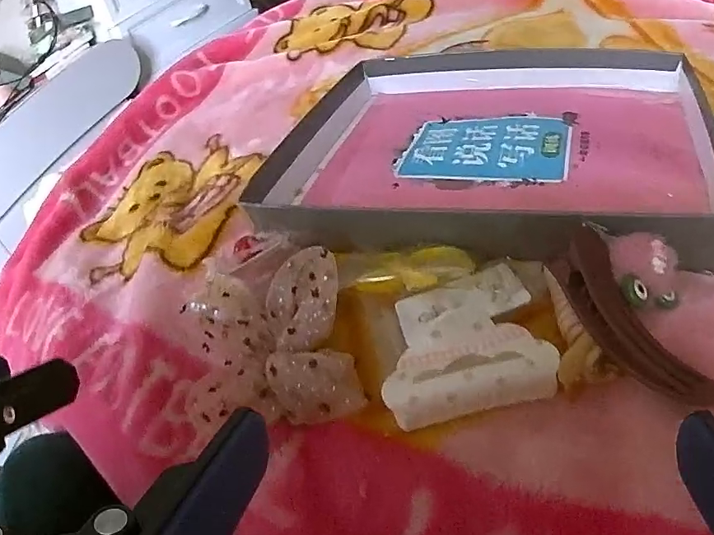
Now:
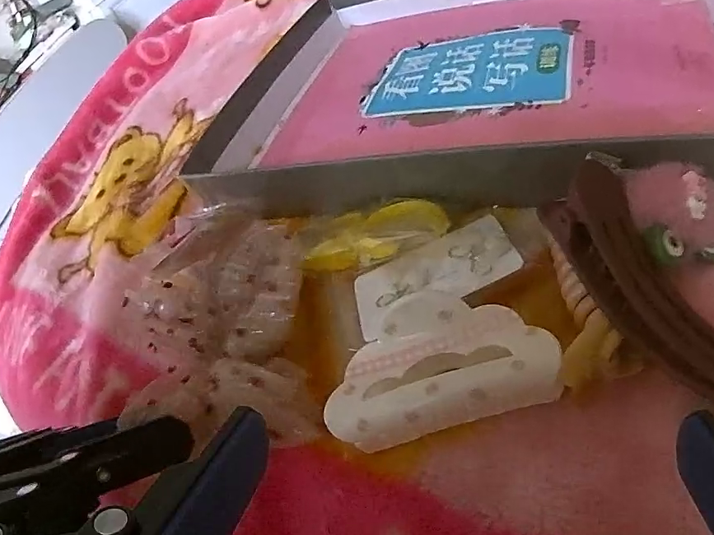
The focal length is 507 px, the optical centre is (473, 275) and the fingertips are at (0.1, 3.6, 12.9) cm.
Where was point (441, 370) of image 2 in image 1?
[474, 365]
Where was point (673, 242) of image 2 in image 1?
[641, 289]
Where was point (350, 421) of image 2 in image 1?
[403, 397]
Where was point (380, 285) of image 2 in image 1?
[420, 306]
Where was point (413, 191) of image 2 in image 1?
[441, 239]
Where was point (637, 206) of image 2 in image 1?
[616, 262]
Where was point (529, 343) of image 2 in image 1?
[538, 350]
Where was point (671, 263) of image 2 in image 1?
[639, 304]
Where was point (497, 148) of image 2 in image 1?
[508, 213]
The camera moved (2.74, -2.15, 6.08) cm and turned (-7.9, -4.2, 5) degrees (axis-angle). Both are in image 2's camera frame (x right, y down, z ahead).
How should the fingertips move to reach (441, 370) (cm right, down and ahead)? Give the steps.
In image 1: (474, 365)
Lens distortion: small
With the camera's turn undone = (474, 365) rotated by (7.9, 4.2, -5) degrees = (516, 292)
Shift in y = 292 - 370 = -78 px
Pixels from centre = 292 - 275 = 17 px
Depth = (focal length * move down - pixels from centre * move ahead) / shift = (507 * (-2.15) - 17 * 6.08) / (-78) = (-1090.05 - 103.36) / (-78) = -1193.41 / (-78) = 15.3 cm
Right of the camera = (x - centre x) * depth / focal length = (441 - 473) * 15.3 / 507 = -1.0 cm
Down from the camera = (y - centre y) * depth / focal length = (370 - 275) * 15.3 / 507 = 2.9 cm
Offset = (right, down, depth) - fingertips = (-1.0, 2.9, 15.3) - (0.1, 3.6, 12.9) = (-1.1, -0.7, 2.4) cm
Would the fingertips close on that exact spot? no
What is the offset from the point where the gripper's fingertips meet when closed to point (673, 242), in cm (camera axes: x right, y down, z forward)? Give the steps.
In image 1: (641, 289)
Lens distortion: too large to triangulate
Depth ≈ 16.5 cm
Right of the camera ≈ 6.9 cm
Down from the camera ≈ -1.1 cm
Offset = (right, down, depth) - fingertips = (6.9, -1.1, 16.5) - (0.1, 3.6, 12.9) = (6.8, -4.7, 3.6) cm
Would the fingertips close on that exact spot? no
